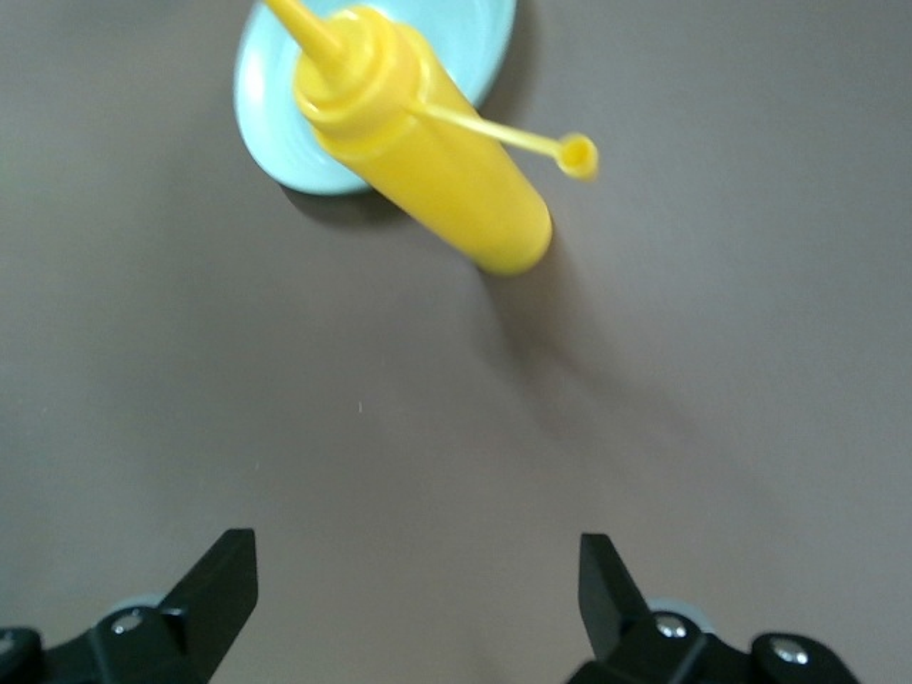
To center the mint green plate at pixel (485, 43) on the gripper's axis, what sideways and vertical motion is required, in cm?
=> Right by 3 cm, up by 21 cm
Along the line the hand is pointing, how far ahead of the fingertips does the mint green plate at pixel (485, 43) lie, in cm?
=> Approximately 17 cm
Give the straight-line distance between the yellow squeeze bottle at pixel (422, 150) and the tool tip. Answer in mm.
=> Approximately 122 mm
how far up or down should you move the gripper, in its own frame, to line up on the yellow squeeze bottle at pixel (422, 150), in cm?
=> Up by 12 cm
